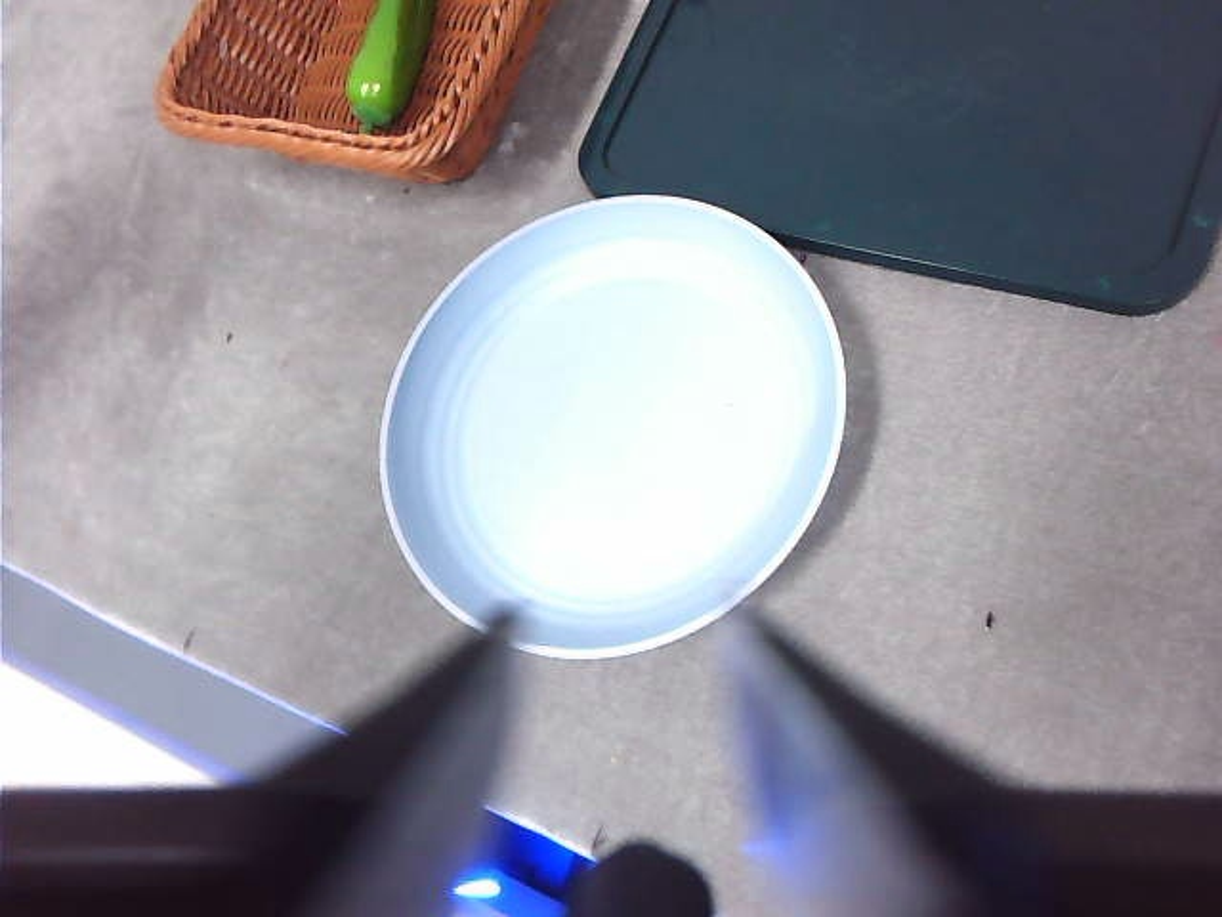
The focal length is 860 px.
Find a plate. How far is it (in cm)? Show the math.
Position in the image: (613, 419)
Endpoints: (439, 599), (786, 252)
Size in the image = √((786 - 439)² + (599 - 252)²) = 491 px
Physical size ≈ 19.8 cm
Distance = focal length × physical size / size in the image = 860 × 19.8 / 491 = 34.7 cm
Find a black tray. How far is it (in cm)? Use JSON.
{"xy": [1012, 144], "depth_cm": 35.2}
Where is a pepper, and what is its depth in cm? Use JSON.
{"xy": [384, 71], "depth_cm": 42.7}
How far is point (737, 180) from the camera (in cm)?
38.8
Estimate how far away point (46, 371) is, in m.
0.493
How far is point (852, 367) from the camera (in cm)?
34.8
